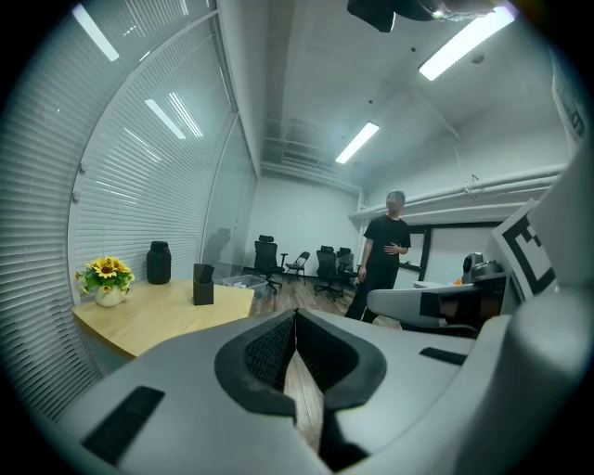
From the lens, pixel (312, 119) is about 88.5 in away.
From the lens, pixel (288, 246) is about 146.4 in away.
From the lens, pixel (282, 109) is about 83.8 in away.
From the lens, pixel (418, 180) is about 87.6 in away.
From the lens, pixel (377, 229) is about 56.5 in away.
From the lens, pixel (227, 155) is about 53.8 in away.
